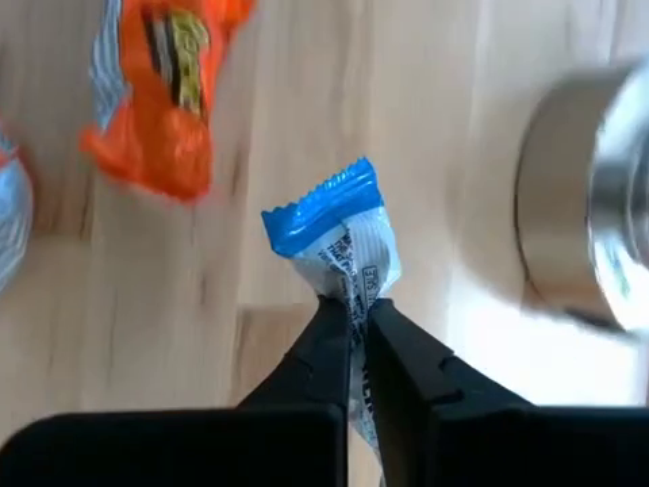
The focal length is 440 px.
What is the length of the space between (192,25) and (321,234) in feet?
0.215

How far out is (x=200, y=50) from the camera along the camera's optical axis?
0.113m

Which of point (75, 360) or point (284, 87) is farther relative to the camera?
point (284, 87)

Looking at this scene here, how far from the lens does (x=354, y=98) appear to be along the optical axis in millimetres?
157

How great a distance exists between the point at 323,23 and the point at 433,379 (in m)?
0.128

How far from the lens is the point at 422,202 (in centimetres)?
17.5

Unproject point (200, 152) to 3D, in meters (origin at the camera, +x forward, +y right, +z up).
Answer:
(0.111, -0.031, 0.023)

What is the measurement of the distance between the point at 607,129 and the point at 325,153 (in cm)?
11.4

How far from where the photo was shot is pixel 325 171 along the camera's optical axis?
0.507ft

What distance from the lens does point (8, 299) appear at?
11.5 cm

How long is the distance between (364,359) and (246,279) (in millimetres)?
64

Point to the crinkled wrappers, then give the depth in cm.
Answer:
[169,81], 10.9 cm

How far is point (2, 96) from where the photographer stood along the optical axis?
111 millimetres

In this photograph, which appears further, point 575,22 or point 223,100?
point 575,22

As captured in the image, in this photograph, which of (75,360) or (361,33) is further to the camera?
(361,33)

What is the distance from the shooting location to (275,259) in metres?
0.149

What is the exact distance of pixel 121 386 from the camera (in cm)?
13.0

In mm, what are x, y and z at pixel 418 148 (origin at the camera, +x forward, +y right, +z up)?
(172, 37, 37)
